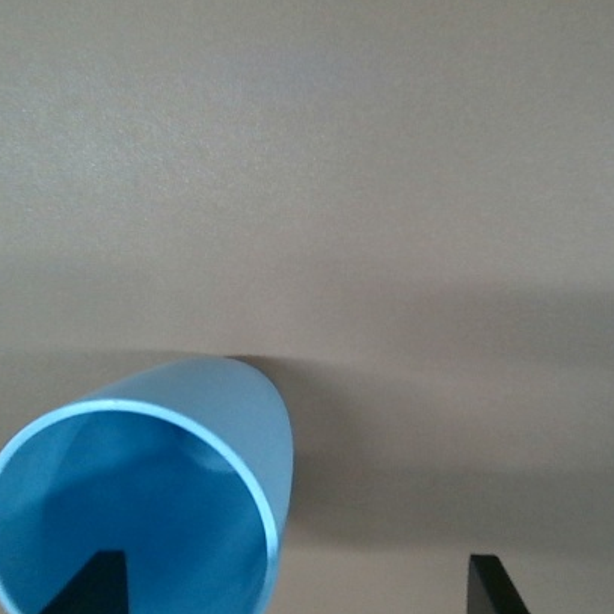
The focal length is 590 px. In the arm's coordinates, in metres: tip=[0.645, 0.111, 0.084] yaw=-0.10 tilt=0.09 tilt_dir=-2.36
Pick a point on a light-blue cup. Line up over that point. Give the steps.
Light-blue cup: pixel (165, 466)
Where the gripper would land: (326, 455)
Offset right in the picture ≈ -0.066 m
Offset up in the picture ≈ -0.001 m
Picture right, in the arm's axes = (cos(yaw), sin(yaw)) = (cos(-0.10), sin(-0.10)) = (0.995, -0.100)
Picture up, in the arm's axes = (-sin(yaw), cos(yaw)) = (0.100, 0.995)
Move = offset right × picture right + offset up × picture up = -0.066 × (0.995, -0.100) + (-0.001) × (0.100, 0.995) = (-0.066, 0.006) m
New position = tip + move = (0.645, 0.111) + (-0.066, 0.006) = (0.579, 0.117) m
Distance to move = √((-0.066)² + 0.006²) = 0.066 m
Lined up already (within 0.02 m)? 0.066 ≥ 0.02, so no
